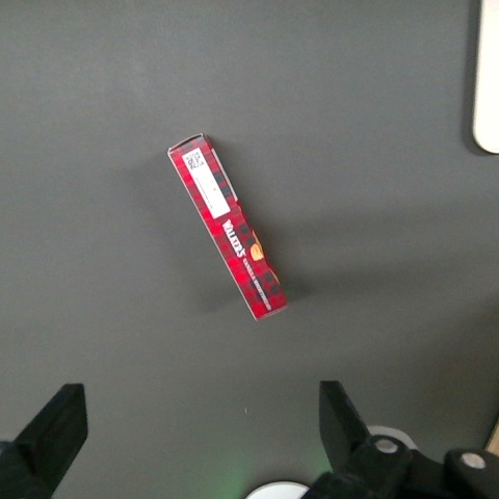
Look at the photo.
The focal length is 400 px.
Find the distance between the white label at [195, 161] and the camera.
41.4 cm or so.
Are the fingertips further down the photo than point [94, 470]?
No.
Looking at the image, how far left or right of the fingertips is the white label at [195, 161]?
I'd say 2.1 cm left.
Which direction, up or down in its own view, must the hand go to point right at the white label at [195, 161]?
Up, in the camera frame.
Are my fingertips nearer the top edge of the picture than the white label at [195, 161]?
No.
